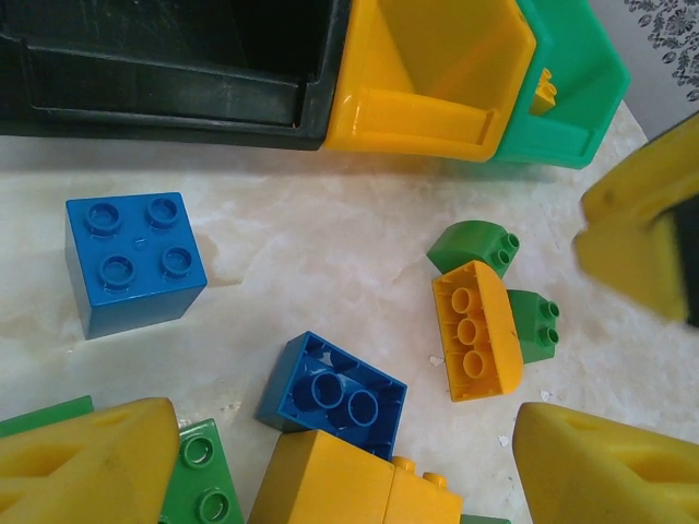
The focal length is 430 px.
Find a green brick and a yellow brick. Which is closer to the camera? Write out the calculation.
Green brick: at (470, 240), depth ≈ 22.9 cm
Yellow brick: at (321, 480), depth ≈ 13.1 cm
Comparison: 13.1 < 22.9
Closer: yellow brick
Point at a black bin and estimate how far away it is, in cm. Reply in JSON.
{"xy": [220, 71], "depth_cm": 15.1}
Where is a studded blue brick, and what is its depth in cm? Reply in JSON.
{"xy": [132, 253], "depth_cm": 12.0}
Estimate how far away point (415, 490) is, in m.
0.146
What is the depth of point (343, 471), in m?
0.135
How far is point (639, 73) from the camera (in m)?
0.574
